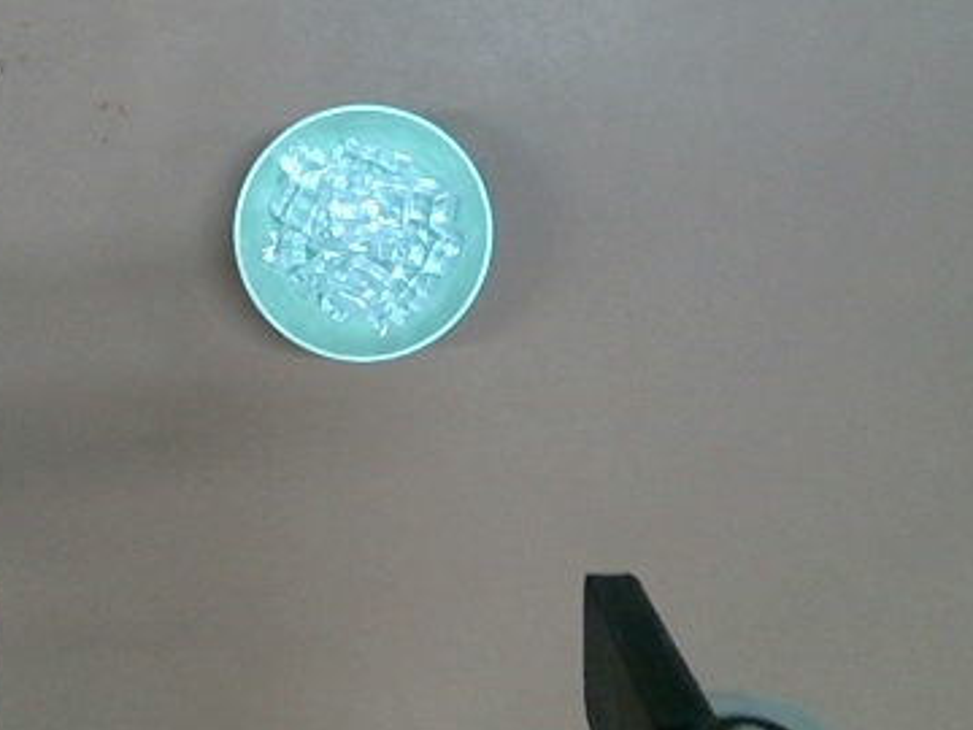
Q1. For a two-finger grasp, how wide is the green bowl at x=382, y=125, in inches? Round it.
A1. 5in

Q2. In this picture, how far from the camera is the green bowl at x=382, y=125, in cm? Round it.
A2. 56cm

